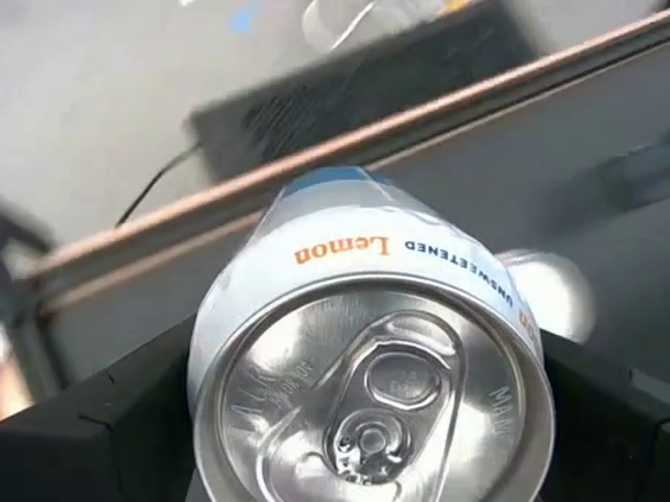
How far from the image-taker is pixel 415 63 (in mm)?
730

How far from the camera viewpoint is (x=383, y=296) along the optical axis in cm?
7.2

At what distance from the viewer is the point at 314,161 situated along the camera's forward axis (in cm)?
35.5

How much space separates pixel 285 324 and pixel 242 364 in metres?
0.010

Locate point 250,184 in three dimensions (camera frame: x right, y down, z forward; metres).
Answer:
(-0.065, -0.051, 0.346)

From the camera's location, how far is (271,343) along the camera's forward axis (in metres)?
0.074

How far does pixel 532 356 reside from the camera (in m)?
0.073

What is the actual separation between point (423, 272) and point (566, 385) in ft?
0.109

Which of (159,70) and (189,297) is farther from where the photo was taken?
(159,70)

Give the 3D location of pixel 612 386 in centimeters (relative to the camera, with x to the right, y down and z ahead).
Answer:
(4.2, 2.1, 7.0)

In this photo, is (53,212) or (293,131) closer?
(293,131)

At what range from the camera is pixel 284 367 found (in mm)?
75

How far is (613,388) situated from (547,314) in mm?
188

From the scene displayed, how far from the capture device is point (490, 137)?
1.335 feet

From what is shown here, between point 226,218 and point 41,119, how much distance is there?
1.143 metres

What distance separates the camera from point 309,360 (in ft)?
0.244

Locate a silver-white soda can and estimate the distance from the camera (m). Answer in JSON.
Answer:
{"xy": [373, 377], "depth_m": 0.075}

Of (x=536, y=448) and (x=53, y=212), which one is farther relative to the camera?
(x=53, y=212)
